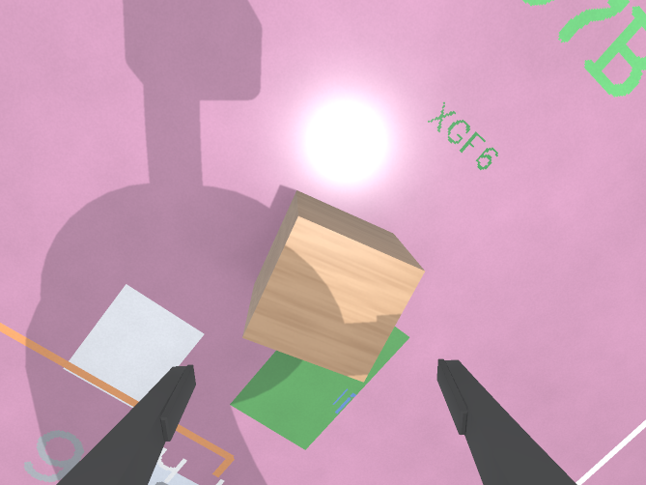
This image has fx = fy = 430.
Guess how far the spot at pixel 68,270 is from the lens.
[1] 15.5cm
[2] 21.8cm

[1] 15.5cm

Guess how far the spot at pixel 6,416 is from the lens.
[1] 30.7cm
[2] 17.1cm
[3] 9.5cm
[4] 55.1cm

[2] 17.1cm

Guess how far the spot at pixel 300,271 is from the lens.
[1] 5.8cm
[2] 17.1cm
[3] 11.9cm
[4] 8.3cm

[3] 11.9cm

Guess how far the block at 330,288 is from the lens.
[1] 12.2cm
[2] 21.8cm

[1] 12.2cm

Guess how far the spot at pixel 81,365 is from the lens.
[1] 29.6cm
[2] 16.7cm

[2] 16.7cm

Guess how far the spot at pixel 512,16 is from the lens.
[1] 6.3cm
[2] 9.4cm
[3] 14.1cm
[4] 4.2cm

[3] 14.1cm

